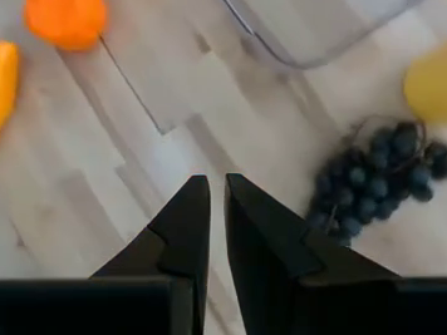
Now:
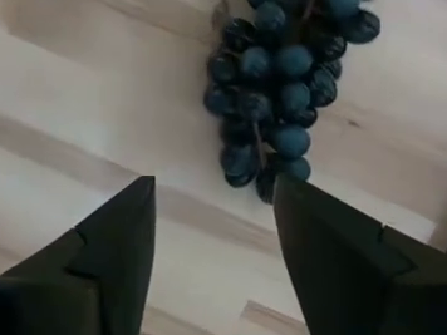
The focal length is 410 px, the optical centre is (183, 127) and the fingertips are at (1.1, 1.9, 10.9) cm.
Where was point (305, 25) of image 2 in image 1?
[393, 174]
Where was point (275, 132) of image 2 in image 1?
[345, 216]
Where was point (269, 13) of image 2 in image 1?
[379, 157]
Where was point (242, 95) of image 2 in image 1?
[339, 188]
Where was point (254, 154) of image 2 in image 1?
[325, 221]
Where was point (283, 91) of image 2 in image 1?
[362, 199]
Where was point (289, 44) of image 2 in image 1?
[380, 178]
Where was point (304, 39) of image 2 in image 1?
[389, 180]
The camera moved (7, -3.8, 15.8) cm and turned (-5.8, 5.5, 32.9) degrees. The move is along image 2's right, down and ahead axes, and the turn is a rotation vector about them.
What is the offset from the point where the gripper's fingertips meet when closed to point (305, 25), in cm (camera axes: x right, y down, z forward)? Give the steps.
In image 1: (393, 174)
Lens distortion: small, but the parallax is too slight for a reliable depth
Estimated depth ~ 19.5 cm
Right of the camera = (x - centre x) * depth / focal length = (305 - 183) * 19.5 / 410 = 5.8 cm
Down from the camera = (y - centre y) * depth / focal length = (25 - 127) * 19.5 / 410 = -4.9 cm
Offset = (right, down, depth) - fingertips = (5.8, -4.9, 19.5) - (1.1, 1.9, 10.9) = (4.7, -6.8, 8.6) cm
If I closed now, would that point be between the fingertips? no
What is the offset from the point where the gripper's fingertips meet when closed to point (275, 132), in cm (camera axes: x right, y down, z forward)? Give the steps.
In image 1: (345, 216)
Lens distortion: small
Without the rotation = (345, 216) rotated by (5.8, -5.5, -32.9) degrees = (312, 86)
Shift in y = 86 - 132 = -46 px
Pixels from centre = 86 - 127 = -41 px
Depth = (focal length * move down - pixels from centre * move ahead) / shift = (410 * (-3.8) - (-41) * 15.8) / (-46) = (-1558 - (-647.8)) / (-46) = -910.2 / (-46) = 19.8 cm
Right of the camera = (x - centre x) * depth / focal length = (275 - 183) * 19.8 / 410 = 4.4 cm
Down from the camera = (y - centre y) * depth / focal length = (132 - 127) * 19.8 / 410 = 0.2 cm
Offset = (right, down, depth) - fingertips = (4.4, 0.2, 19.8) - (1.1, 1.9, 10.9) = (3.3, -1.7, 8.9) cm
If I closed now, would that point be between the fingertips? no
